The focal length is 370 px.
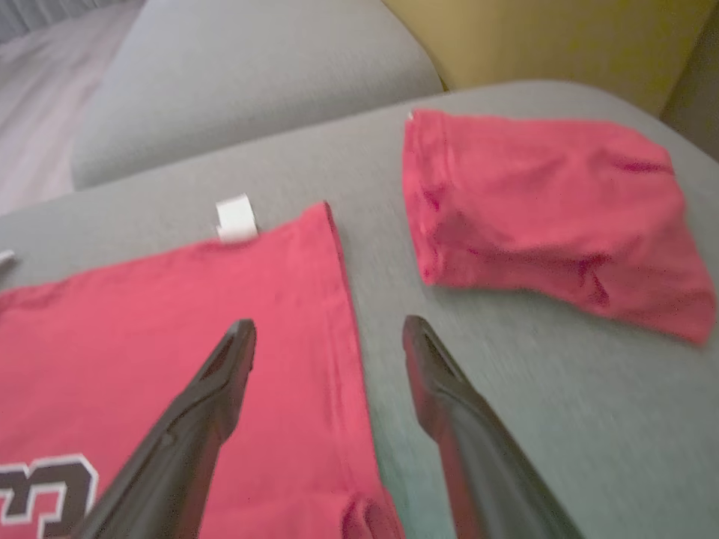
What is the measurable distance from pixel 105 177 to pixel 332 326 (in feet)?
1.514

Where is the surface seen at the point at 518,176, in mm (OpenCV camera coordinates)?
(87, -51, 215)

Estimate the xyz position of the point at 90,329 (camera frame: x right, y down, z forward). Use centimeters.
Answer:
(-17.0, 3.8, 21.5)

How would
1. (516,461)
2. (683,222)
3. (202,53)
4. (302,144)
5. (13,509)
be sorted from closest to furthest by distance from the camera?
(516,461)
(13,509)
(683,222)
(302,144)
(202,53)

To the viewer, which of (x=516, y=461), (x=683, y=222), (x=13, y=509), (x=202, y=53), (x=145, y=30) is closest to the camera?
(x=516, y=461)

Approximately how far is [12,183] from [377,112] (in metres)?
1.456

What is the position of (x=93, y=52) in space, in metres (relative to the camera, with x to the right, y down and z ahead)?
(-1.483, -1.226, 1.981)

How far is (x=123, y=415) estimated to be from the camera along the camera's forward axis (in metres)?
0.179

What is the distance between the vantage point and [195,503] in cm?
6.0

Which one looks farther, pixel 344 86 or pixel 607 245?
pixel 344 86

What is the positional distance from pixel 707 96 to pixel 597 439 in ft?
1.951

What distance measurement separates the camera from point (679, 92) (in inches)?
22.00

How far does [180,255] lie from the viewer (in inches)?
9.66

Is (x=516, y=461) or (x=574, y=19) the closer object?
(x=516, y=461)

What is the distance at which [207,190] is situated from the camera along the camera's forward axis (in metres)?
0.309

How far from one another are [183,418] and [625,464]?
0.591 ft

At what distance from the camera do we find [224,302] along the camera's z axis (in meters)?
0.217

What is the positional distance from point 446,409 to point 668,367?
16.6cm

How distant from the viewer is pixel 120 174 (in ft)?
1.574

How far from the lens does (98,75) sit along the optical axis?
5.618 feet

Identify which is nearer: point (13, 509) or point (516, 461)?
point (516, 461)

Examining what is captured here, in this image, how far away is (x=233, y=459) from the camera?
16.3 centimetres

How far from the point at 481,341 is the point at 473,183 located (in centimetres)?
8.5
